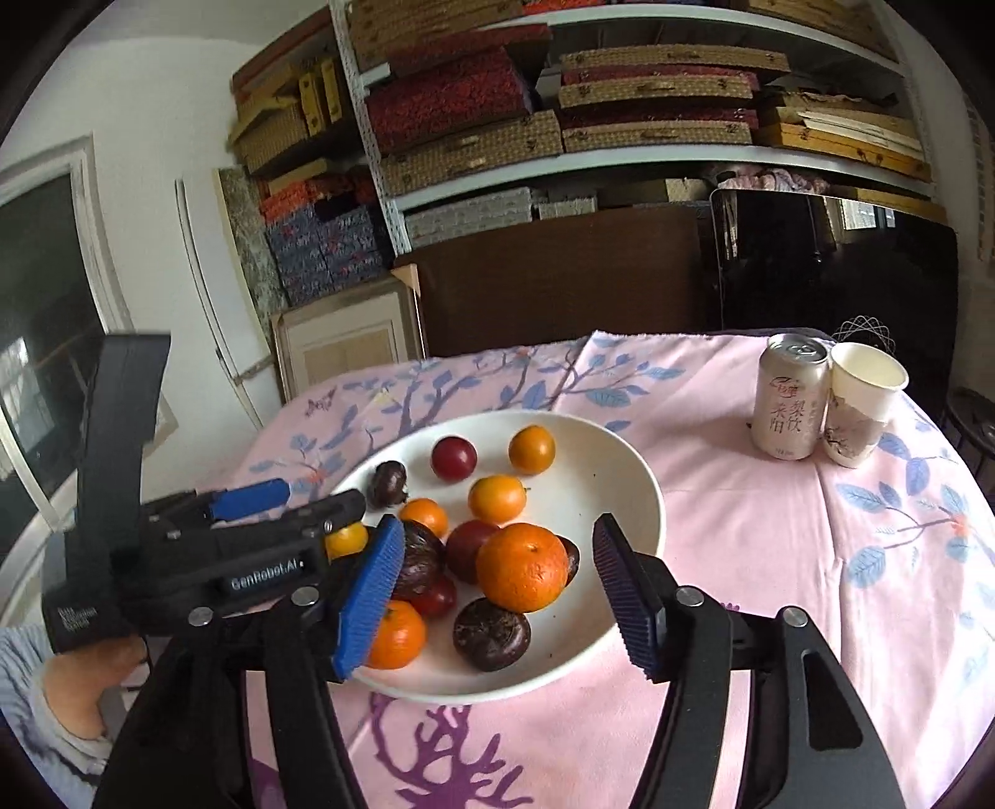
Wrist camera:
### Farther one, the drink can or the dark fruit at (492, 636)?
The drink can is deeper.

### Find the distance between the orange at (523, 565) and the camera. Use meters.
The orange at (523, 565) sits about 0.169 m away.

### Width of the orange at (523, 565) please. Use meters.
Best guess: 0.044 m.

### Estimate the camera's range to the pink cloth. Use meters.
The pink cloth sits about 0.187 m away.

